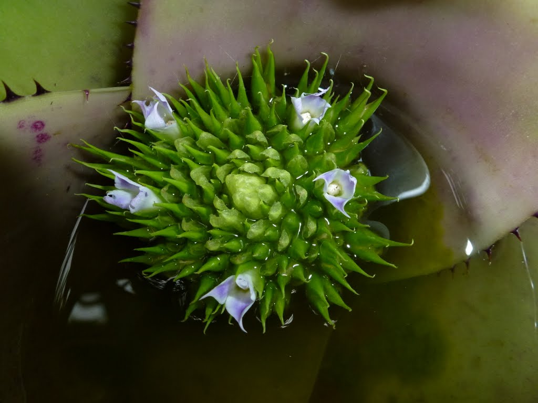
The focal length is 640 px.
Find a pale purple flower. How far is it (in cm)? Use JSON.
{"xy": [131, 195], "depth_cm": 13.9}
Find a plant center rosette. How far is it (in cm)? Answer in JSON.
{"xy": [247, 191], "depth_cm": 13.3}
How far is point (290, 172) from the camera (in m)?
0.141
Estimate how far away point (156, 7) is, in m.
0.145
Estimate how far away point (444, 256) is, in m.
0.161
